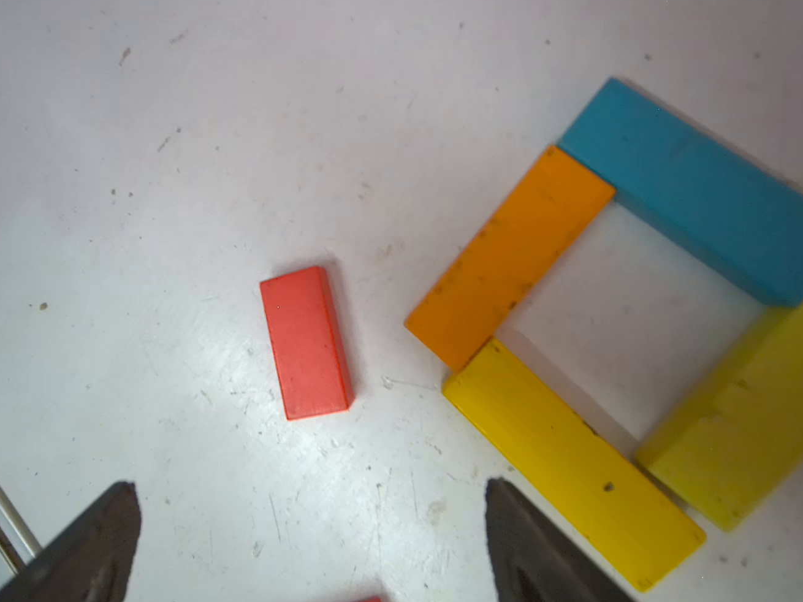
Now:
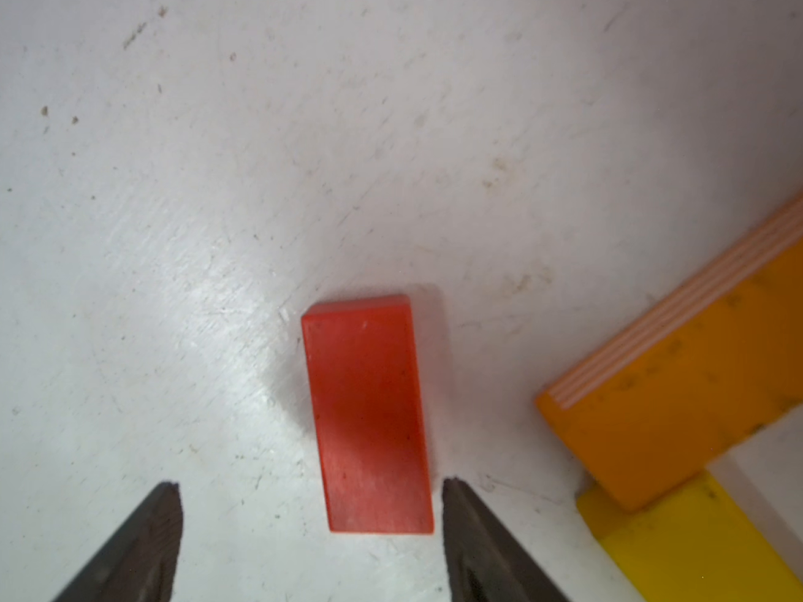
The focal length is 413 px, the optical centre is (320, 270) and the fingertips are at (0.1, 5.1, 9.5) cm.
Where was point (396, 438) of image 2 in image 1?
[319, 348]
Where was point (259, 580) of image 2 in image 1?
[251, 485]
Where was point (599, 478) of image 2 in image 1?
[438, 354]
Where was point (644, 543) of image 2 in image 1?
[471, 391]
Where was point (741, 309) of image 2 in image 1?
[487, 238]
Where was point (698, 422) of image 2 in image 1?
[481, 307]
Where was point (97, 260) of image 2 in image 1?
[142, 276]
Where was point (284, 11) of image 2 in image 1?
[244, 121]
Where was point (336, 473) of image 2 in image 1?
[287, 377]
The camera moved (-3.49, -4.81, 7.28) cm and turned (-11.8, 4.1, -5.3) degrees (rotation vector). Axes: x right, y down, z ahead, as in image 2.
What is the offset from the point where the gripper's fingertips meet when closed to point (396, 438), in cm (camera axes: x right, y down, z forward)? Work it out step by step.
In image 1: (319, 348)
Lens distortion: small
Without the rotation = (319, 348) rotated by (11.8, -4.1, 5.3) degrees = (286, 260)
Disparity in y = 260 - 438 = -178 px
Pixels from centre = 260 - 270 = -10 px
Depth = (focal length · move down - pixels from centre · move ahead) / disparity = (413 · (-4.81) - (-10) · 7.28) / (-178) = (-1986.53 - (-72.8)) / (-178) = -1913.73 / (-178) = 10.8 cm
Right of the camera ≈ 2.0 cm
Down from the camera ≈ 4.1 cm
Offset = (right, down, depth) - fingertips = (2.0, 4.1, 10.8) - (0.1, 5.1, 9.5) = (1.9, -1.0, 1.3) cm
Between the fingers? no
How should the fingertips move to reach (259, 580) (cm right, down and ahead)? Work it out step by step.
In image 1: (251, 485)
Lens distortion: small
Without the rotation = (251, 485) rotated by (11.8, -4.1, 5.3) degrees = (212, 381)
Disparity in y = 381 - 580 = -199 px
Pixels from centre = 381 - 270 = 111 px
Depth = (focal length · move down - pixels from centre · move ahead) / disparity = (413 · (-4.81) - 111 · 7.28) / (-199) = (-1986.53 - 808.08) / (-199) = -2794.61 / (-199) = 14.0 cm
Right of the camera ≈ -2.1 cm
Down from the camera ≈ 9.8 cm
Offset = (right, down, depth) - fingertips = (-2.1, 9.8, 14.0) - (0.1, 5.1, 9.5) = (-2.2, 4.7, 4.5) cm
Between the fingers? no
